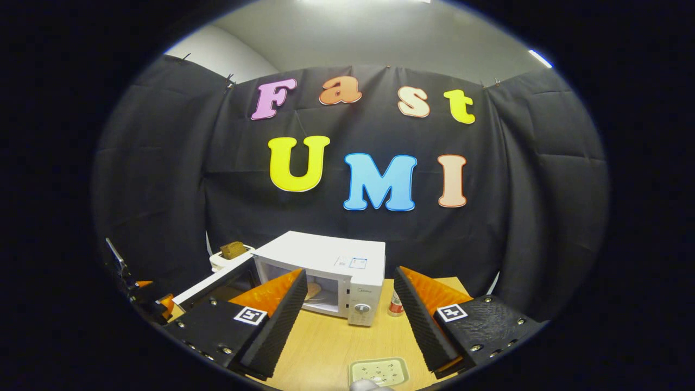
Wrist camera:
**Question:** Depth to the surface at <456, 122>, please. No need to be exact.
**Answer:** 72 cm

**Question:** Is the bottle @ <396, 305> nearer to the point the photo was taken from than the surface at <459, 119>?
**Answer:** yep

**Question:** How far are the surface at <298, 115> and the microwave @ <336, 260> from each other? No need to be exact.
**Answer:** 79 cm

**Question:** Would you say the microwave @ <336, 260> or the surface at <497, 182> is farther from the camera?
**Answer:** the surface at <497, 182>

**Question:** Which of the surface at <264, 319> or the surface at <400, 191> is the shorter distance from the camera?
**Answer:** the surface at <264, 319>

